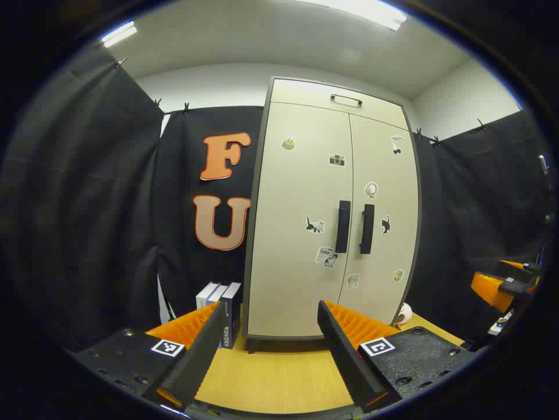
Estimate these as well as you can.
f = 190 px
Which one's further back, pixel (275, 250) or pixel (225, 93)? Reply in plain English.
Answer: I'd go with pixel (225, 93).
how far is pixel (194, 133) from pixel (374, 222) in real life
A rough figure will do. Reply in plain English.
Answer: The distance is about 112 centimetres.
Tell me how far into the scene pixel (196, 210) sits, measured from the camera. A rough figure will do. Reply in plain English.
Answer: The camera is 96 centimetres from pixel (196, 210).
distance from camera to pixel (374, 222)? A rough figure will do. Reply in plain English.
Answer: 49 centimetres, roughly.
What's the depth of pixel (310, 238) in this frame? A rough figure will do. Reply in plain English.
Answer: It's roughly 48 centimetres from the lens.
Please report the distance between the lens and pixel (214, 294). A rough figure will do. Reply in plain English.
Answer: Pixel (214, 294) sits about 53 centimetres away.
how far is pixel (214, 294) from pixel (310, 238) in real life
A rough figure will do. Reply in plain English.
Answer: 37 centimetres or so.
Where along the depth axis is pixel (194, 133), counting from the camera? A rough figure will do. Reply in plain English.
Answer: Roughly 100 centimetres from the viewpoint.
